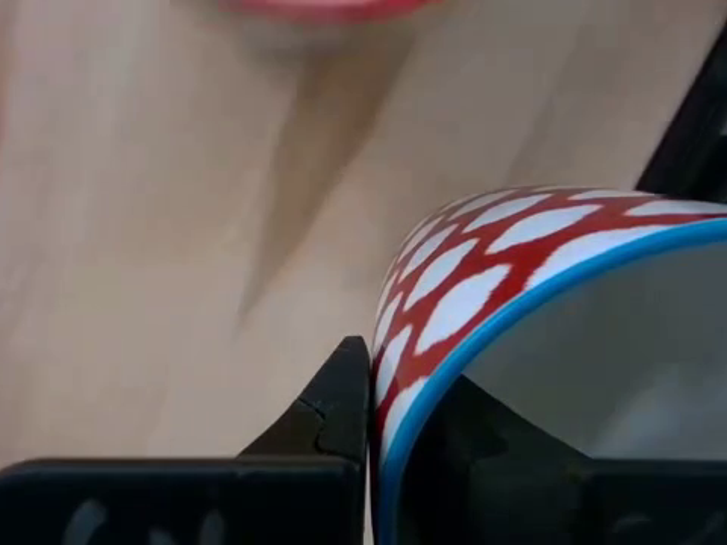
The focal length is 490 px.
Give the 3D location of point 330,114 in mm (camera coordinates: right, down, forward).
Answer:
(-11, -52, 161)

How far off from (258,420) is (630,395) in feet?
0.428

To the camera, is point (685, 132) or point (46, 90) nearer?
point (46, 90)

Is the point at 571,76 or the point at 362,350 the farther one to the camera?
the point at 571,76

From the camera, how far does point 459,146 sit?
0.570 feet

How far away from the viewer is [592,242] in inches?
2.62

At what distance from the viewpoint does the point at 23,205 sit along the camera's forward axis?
150 mm

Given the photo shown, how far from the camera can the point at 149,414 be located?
18.1cm

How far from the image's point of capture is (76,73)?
5.61 inches

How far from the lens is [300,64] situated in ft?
0.508

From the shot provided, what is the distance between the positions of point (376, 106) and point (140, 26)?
2.99 inches

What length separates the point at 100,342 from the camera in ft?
0.553

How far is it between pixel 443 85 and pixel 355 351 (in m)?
0.109

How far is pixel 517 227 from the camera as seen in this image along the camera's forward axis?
0.086m

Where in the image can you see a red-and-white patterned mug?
(567,288)

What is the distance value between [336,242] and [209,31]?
7.8 centimetres

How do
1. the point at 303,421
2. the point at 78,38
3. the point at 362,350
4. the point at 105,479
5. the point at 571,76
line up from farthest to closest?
the point at 571,76, the point at 78,38, the point at 362,350, the point at 303,421, the point at 105,479

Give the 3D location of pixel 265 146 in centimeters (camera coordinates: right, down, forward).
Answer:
(-3.2, -4.1, 16.0)
